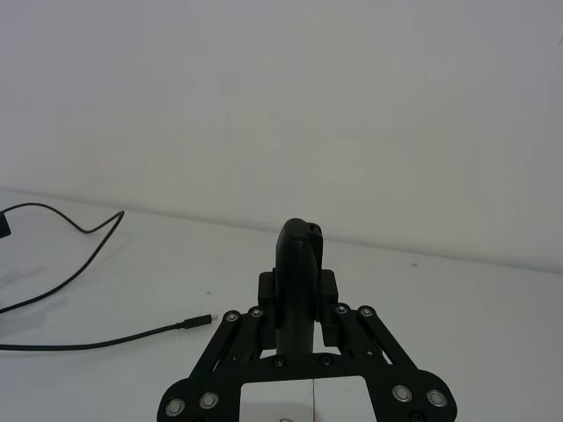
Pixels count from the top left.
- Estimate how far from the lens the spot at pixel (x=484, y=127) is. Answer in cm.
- 47.3 centimetres
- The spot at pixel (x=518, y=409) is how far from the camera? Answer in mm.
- 343 millimetres
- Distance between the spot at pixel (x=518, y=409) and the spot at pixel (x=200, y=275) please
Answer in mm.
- 399 millimetres
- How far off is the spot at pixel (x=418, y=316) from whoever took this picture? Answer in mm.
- 447 millimetres
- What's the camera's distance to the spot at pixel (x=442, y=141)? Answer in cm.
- 49.4 centimetres
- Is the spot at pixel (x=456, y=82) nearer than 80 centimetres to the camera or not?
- yes
